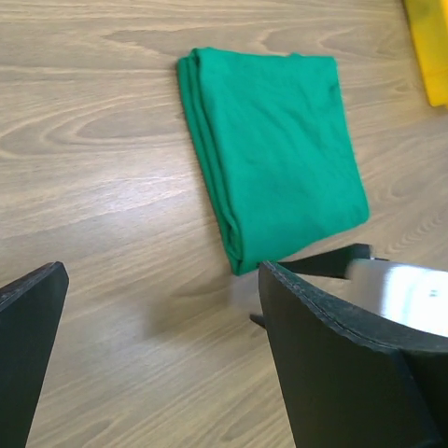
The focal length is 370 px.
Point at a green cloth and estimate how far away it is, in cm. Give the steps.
Location: (265, 117)
Opposite edges: (252, 55), (300, 248)
Size in pixels = √((300 − 252)² + (248 − 55)²) = 199 px
Physical size ≈ 19.4 cm
Depth = focal length × physical size ÷ size in pixels = 370 × 19.4 ÷ 199 = 36.1 cm
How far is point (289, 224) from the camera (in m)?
0.357
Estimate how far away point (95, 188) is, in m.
0.280
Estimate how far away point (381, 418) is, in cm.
6.4
